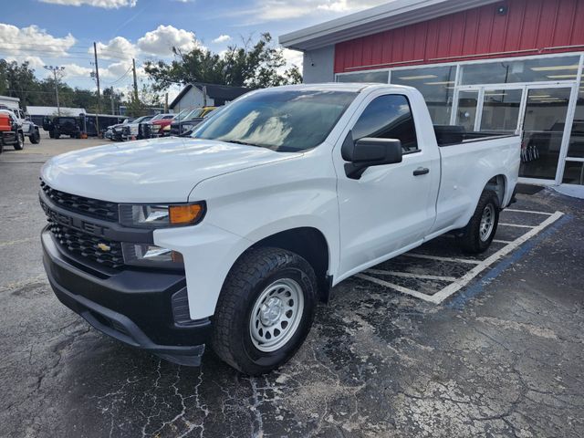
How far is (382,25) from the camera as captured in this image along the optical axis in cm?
1184

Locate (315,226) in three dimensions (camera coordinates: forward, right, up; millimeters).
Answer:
(2711, 154, -51)

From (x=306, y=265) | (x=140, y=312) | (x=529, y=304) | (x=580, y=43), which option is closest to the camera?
(x=140, y=312)

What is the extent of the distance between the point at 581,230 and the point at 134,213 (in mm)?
7015

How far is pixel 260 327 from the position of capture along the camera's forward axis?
8.77 ft

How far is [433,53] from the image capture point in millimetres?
11461

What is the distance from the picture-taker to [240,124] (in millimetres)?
3557

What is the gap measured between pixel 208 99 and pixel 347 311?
3568 centimetres

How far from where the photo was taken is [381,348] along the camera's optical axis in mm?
3088

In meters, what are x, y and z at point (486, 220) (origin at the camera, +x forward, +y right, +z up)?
(5.23, 2.48, -0.02)

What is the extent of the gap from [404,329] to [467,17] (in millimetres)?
10213

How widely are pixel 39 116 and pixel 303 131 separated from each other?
3164 inches

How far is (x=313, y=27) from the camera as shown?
505 inches

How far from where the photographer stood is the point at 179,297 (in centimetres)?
212

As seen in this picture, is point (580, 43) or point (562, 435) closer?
point (562, 435)

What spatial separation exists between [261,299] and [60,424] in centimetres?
130

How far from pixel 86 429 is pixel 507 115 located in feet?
38.6

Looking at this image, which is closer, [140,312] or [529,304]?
[140,312]

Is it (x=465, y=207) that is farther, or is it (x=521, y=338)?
(x=465, y=207)

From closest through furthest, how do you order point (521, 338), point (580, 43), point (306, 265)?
point (306, 265) → point (521, 338) → point (580, 43)

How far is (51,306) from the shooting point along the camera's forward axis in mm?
3650

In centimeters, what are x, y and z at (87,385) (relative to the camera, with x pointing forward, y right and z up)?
(261, -130, -106)

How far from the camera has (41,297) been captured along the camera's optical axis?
12.5 ft
